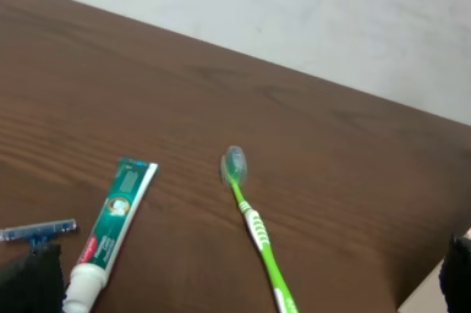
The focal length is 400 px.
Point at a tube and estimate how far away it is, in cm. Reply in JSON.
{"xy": [135, 174], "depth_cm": 32.5}
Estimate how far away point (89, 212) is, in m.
0.294
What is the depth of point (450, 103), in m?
0.643
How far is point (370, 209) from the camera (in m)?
0.396
